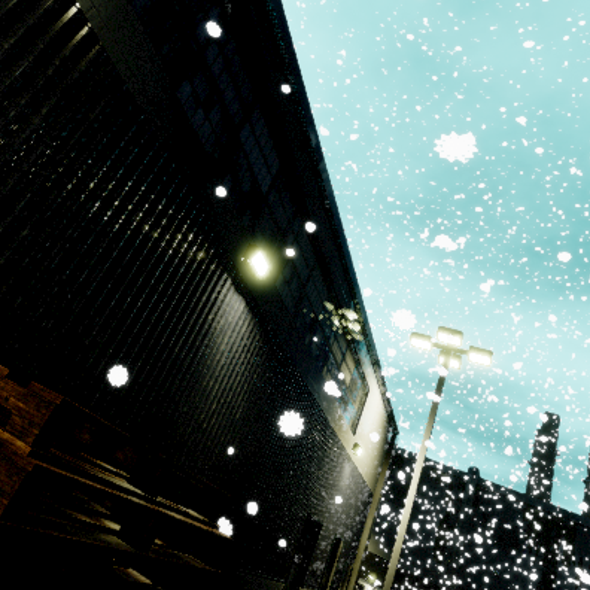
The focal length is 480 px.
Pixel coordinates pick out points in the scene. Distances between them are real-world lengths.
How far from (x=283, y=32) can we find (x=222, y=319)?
3.88 meters

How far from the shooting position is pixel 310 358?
390 inches

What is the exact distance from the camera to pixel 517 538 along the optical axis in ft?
167

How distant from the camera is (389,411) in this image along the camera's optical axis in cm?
1836

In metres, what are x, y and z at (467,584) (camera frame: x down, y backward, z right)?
(26.66, -49.82, 15.43)

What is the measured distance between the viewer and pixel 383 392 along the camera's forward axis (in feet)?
55.0

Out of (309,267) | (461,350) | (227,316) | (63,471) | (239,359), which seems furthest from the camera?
(461,350)

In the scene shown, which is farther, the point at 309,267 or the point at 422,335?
the point at 422,335

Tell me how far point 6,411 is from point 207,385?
3.78m

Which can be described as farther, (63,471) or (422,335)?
(422,335)

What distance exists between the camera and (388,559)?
5204 cm

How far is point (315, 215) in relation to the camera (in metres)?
8.57

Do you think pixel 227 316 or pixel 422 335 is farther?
pixel 422 335

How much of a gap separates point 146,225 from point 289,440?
638 cm

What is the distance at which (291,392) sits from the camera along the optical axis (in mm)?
9316

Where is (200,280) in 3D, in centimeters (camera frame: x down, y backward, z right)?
(-19, -574, -119)

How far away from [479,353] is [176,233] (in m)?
13.1

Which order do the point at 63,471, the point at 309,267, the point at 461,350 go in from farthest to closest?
the point at 461,350
the point at 309,267
the point at 63,471

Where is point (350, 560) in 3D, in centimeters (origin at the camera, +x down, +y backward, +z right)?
(911, -1788, 174)

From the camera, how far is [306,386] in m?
10.0

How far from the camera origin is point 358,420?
14.9 m

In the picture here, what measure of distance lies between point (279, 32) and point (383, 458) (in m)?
17.2

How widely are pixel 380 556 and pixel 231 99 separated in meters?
55.3
